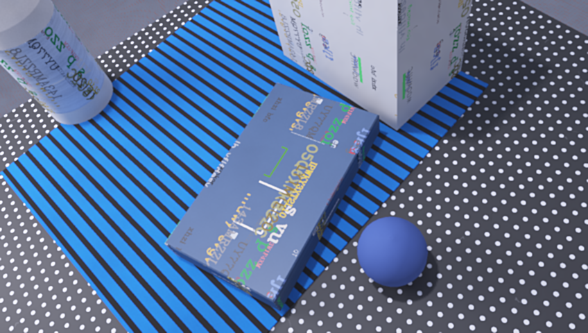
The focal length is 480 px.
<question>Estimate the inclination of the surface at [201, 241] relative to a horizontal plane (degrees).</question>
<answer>0 degrees</answer>
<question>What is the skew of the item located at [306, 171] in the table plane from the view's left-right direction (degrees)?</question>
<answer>60 degrees</answer>
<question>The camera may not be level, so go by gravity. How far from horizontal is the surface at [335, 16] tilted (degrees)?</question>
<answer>90 degrees</answer>
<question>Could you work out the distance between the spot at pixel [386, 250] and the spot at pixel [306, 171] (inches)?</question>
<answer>3.2 inches</answer>
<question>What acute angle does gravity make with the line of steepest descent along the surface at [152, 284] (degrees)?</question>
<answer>90 degrees</answer>
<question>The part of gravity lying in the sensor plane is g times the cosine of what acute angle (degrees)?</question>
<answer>57 degrees</answer>
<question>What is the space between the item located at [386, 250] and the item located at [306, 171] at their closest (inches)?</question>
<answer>1.1 inches</answer>
